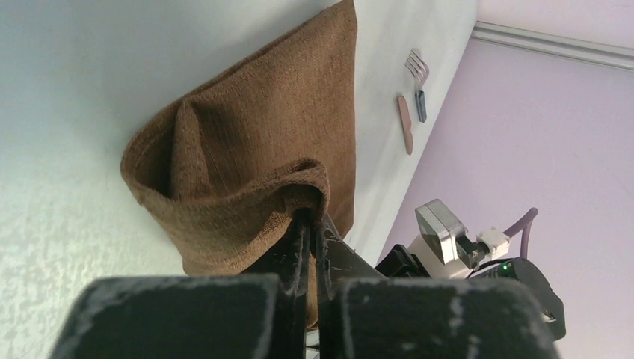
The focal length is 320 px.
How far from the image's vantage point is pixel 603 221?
2.025 feet

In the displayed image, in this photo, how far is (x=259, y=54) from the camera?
0.158 m

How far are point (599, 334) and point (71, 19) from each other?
0.896m

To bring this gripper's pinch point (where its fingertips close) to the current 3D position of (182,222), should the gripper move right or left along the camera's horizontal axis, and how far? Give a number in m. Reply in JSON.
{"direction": "left", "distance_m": 0.048}

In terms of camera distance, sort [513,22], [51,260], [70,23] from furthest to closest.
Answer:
[513,22], [51,260], [70,23]

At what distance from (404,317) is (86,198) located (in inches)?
4.92

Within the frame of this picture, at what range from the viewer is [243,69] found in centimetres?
14.9

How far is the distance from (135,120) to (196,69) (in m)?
0.032

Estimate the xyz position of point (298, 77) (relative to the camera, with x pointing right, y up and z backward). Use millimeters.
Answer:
(-11, 58, -179)

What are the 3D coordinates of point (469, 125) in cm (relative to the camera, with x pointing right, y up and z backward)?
(33.7, 12.5, -71.5)

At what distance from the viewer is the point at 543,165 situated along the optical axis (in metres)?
0.657

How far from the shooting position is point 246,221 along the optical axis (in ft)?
0.396

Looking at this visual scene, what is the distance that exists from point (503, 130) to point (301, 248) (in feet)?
2.378

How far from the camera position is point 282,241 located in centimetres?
10.4

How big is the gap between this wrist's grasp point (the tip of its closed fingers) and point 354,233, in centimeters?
33.7

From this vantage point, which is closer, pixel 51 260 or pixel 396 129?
pixel 51 260

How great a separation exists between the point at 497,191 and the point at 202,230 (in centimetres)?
72.1

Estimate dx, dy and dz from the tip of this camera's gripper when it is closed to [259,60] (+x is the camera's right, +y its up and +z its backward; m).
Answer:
(-0.027, 0.076, -0.005)

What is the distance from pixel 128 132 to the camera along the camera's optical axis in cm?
11.9

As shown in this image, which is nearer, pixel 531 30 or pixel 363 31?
pixel 363 31

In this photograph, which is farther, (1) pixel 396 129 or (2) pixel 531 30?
(2) pixel 531 30

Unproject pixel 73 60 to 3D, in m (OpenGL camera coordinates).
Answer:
(-0.074, 0.036, -0.096)

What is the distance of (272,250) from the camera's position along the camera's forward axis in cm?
9.6

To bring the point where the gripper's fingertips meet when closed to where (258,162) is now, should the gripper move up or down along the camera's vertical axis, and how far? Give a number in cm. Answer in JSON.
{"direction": "up", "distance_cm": 2.8}

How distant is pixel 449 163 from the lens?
73.8cm

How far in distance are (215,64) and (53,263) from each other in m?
0.098

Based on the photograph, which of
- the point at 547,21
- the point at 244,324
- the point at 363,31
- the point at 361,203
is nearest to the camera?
the point at 244,324
